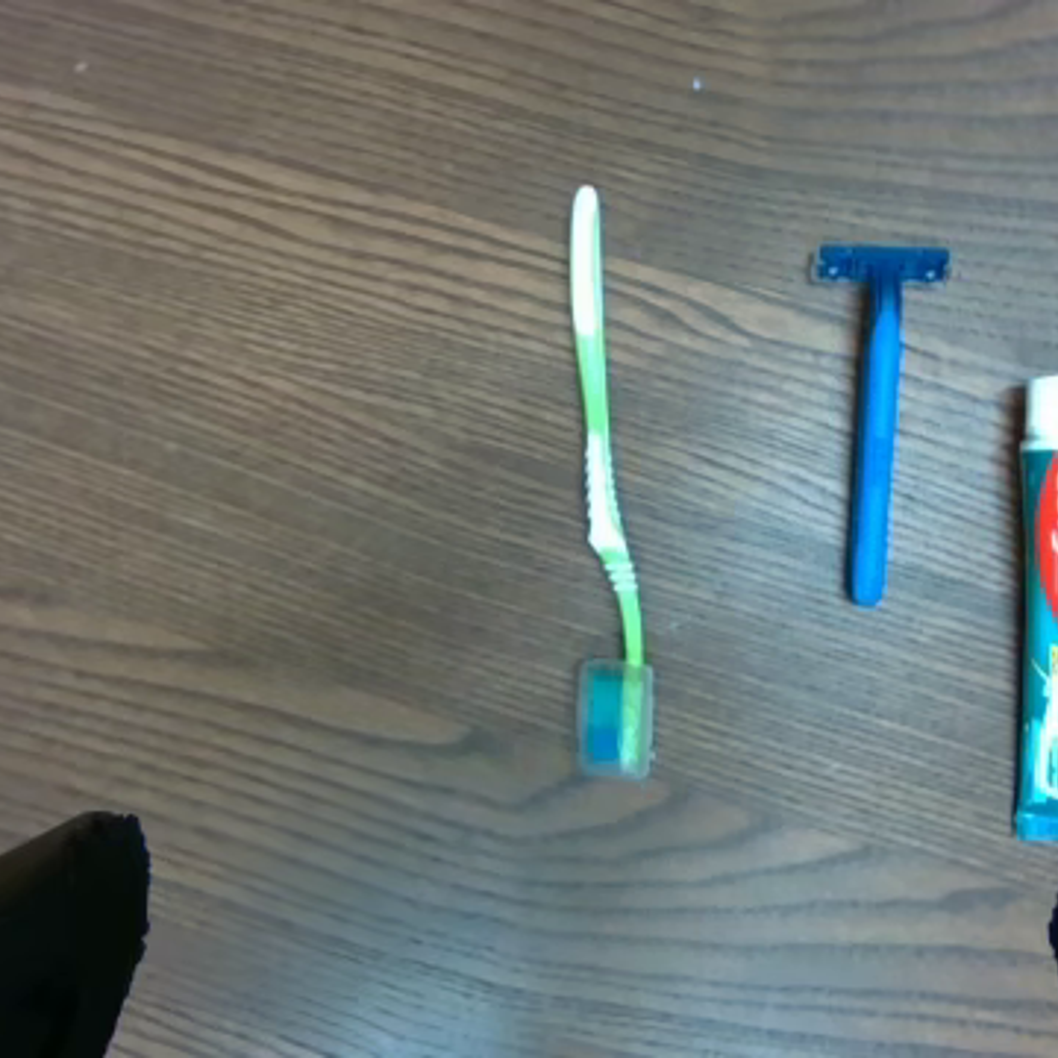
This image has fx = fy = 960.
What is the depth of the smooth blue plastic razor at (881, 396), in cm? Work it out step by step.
Real size ~ 10.9 cm
Edge pixels: (881, 248), (881, 595)
Apparent size = 595 - 248 = 347 px
Depth = focal length * real size / apparent size = 960 * 10.9 / 347 = 30.2 cm
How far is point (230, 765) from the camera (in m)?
0.320
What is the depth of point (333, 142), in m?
0.319
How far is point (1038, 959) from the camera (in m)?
0.307
